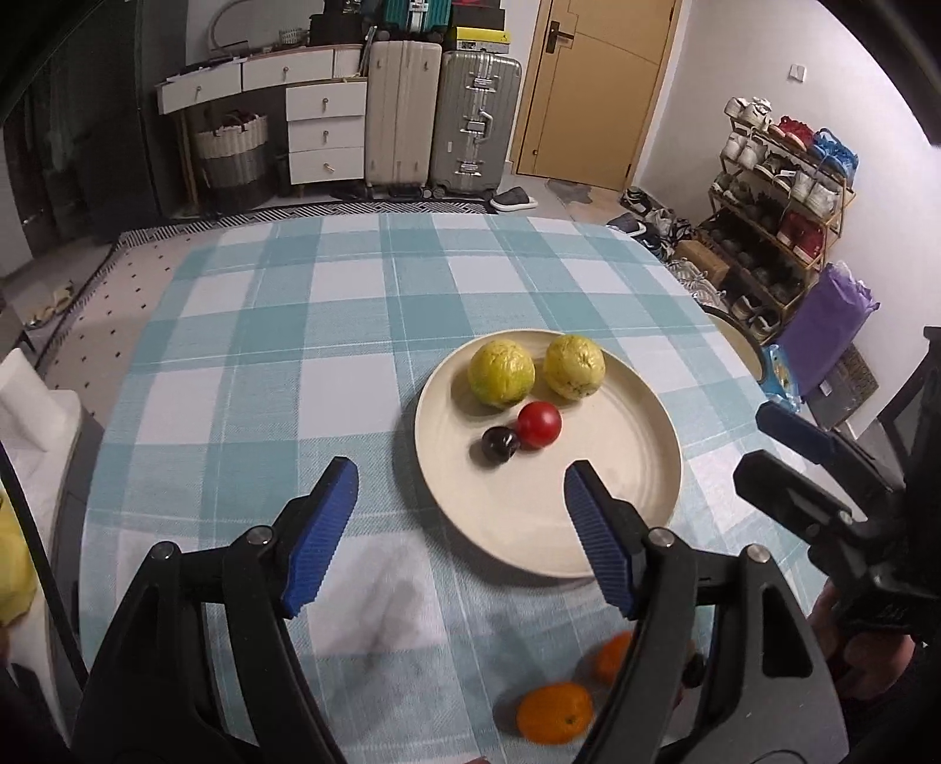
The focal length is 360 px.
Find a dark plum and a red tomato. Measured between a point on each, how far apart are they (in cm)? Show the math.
Dark plum: at (499, 446), depth ≈ 22.8 cm
Red tomato: at (539, 425), depth ≈ 23.6 cm
Difference in the image plane ≈ 3.0 cm
Depth difference = 23.6 - 22.8 = 0.8 cm
Distance = √(difference in the image plane² + depth difference²) = √(3.0² + 0.8²) = 3.1 cm
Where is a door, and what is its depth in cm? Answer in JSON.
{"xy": [588, 88], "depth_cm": 161.0}
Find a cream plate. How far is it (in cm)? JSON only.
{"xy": [642, 461], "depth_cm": 25.1}
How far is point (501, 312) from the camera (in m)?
0.353
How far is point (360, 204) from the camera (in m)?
1.458
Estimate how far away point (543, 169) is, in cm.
203.5
